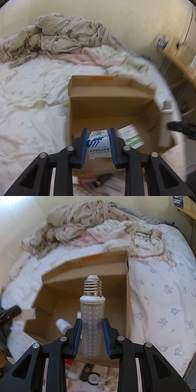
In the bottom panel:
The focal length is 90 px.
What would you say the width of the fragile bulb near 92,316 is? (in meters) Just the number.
0.030
